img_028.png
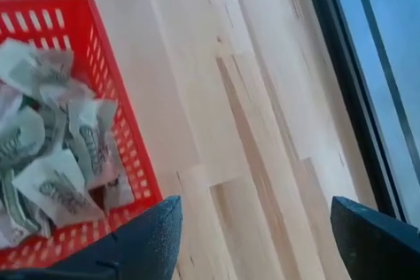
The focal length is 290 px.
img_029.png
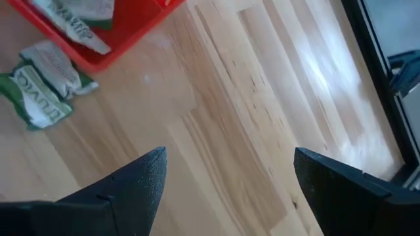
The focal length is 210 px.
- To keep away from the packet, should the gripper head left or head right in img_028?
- right
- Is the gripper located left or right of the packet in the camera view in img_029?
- right
